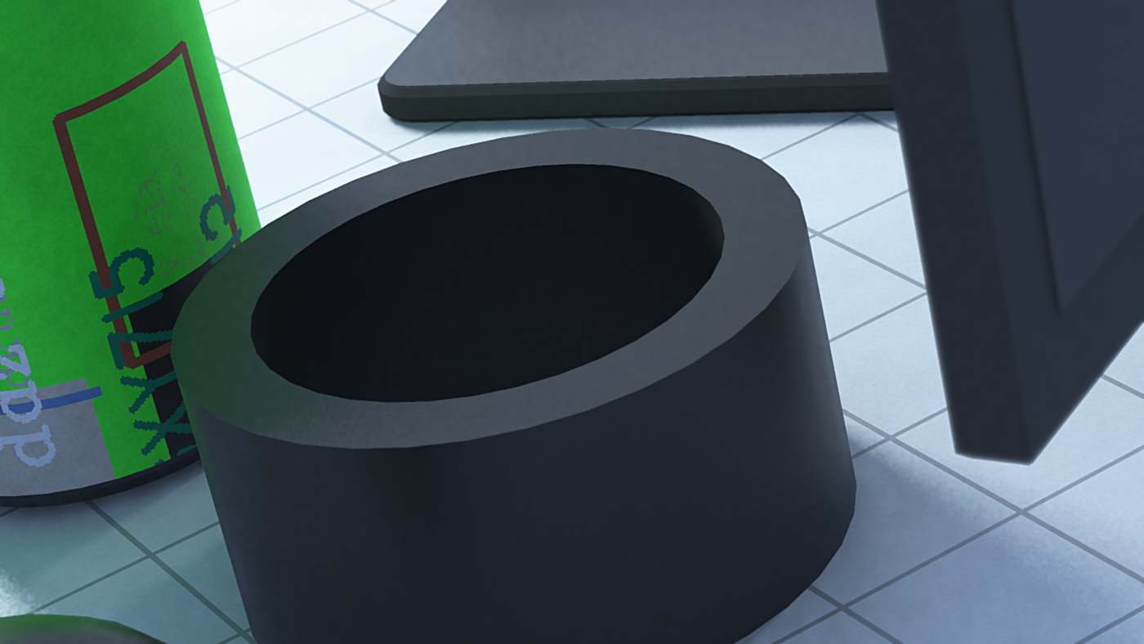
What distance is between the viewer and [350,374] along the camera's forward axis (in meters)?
0.588

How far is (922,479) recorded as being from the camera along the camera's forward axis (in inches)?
22.27

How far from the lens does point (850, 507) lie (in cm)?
55.9

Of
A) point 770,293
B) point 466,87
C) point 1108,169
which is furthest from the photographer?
point 466,87

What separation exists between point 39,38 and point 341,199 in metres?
0.057

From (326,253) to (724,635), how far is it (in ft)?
0.320

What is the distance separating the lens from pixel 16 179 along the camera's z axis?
0.583 metres

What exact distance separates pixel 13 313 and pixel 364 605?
3.98 inches

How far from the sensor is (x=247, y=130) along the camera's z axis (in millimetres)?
743

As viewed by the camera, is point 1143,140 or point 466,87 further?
point 466,87

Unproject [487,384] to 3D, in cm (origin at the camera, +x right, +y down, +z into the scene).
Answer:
(-1.4, 1.1, 60.3)

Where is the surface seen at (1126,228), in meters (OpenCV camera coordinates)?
(0.053, -0.009, 0.339)

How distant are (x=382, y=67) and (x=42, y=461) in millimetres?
178

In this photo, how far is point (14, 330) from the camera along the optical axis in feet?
1.952

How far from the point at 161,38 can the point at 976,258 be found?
0.296 meters

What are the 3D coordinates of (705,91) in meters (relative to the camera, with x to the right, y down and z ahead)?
(0.026, -0.046, 0.699)

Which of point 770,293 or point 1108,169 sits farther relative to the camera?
point 770,293

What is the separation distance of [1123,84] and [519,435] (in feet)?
0.613

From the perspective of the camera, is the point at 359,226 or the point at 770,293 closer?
the point at 770,293

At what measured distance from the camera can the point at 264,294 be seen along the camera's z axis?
1.852 ft

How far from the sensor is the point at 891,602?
536 millimetres

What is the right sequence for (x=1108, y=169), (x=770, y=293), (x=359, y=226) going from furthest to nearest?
(x=359, y=226)
(x=770, y=293)
(x=1108, y=169)

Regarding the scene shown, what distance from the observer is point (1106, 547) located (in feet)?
1.764
